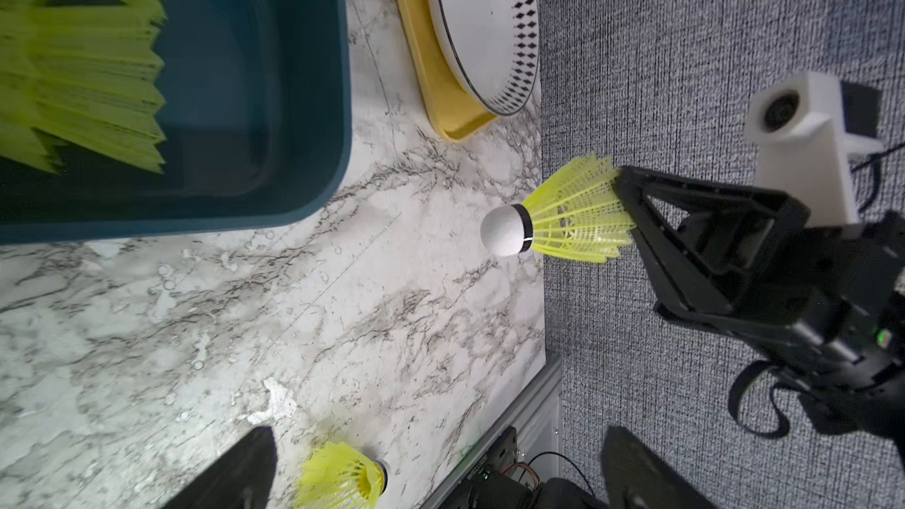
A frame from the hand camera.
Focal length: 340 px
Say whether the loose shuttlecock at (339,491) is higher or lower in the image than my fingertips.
lower
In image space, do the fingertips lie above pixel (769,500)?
yes
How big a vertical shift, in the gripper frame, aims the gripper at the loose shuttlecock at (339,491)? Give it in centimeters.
down by 18.9 cm
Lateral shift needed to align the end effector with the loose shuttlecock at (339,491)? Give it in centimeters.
left by 7.2 cm
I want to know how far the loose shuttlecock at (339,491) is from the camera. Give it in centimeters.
26.5 cm
